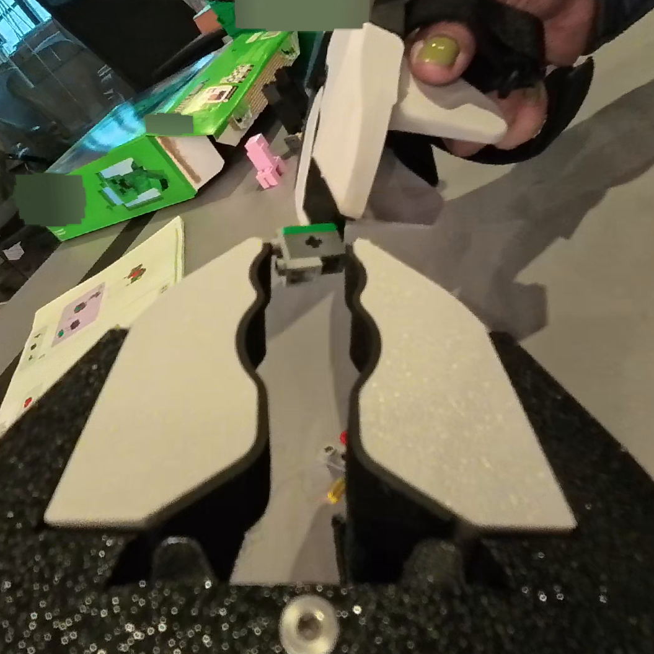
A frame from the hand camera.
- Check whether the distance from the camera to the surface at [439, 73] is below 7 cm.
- No
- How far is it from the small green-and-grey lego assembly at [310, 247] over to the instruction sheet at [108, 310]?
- Around 32.9 cm
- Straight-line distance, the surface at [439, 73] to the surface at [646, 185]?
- Around 13.0 cm
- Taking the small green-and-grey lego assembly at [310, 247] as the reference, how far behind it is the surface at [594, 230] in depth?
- Around 8.6 cm
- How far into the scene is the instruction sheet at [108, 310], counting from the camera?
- Around 41.0 cm
